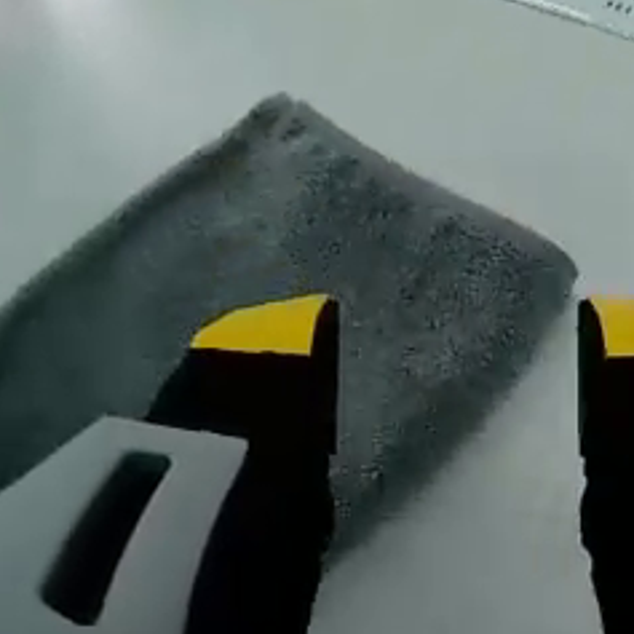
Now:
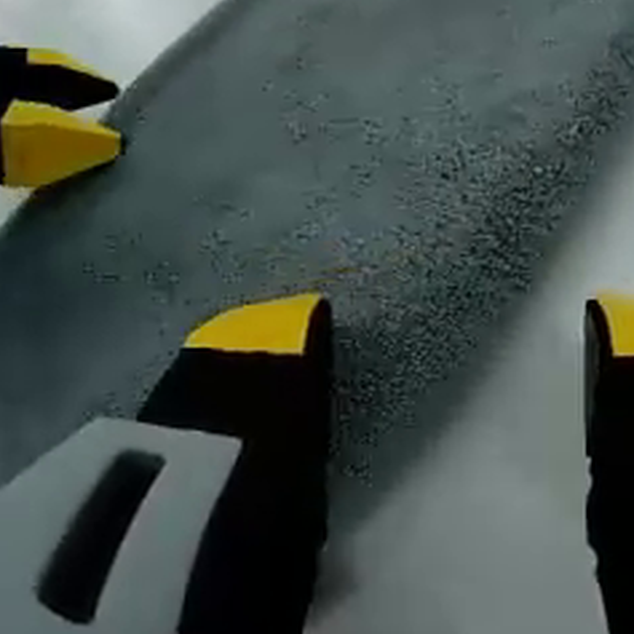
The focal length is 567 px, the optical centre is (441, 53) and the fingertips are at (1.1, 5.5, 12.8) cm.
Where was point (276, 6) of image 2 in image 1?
[164, 230]
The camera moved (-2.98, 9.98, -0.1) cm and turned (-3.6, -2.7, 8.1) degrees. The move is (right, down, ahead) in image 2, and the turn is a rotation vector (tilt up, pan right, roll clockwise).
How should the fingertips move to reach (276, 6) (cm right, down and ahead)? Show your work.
In image 1: (164, 230)
Lens distortion: too large to triangulate
Depth ≈ 21.5 cm
Right of the camera ≈ -6.5 cm
Down from the camera ≈ -1.8 cm
Offset = (right, down, depth) - fingertips = (-6.5, -1.8, 21.5) - (1.1, 5.5, 12.8) = (-7.6, -7.3, 8.7) cm
Would the fingertips close on that exact spot? no
